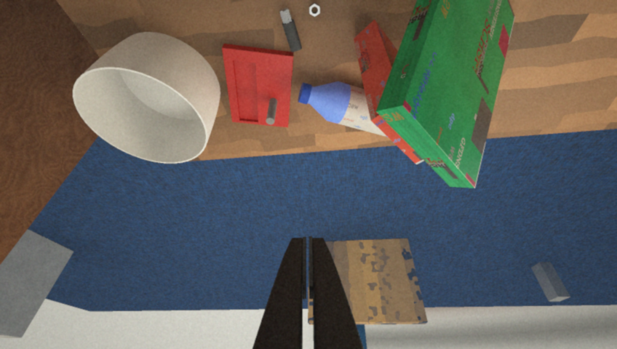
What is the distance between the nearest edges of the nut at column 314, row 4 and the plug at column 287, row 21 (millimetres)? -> 22 mm
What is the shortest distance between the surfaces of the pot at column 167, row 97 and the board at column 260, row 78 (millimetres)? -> 14 mm
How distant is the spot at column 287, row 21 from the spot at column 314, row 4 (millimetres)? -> 39 mm
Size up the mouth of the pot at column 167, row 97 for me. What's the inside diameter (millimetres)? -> 160 mm
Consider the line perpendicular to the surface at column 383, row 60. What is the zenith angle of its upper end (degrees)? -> 90°
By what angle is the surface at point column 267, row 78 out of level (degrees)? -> 0°
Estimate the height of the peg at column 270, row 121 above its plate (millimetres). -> 52 mm
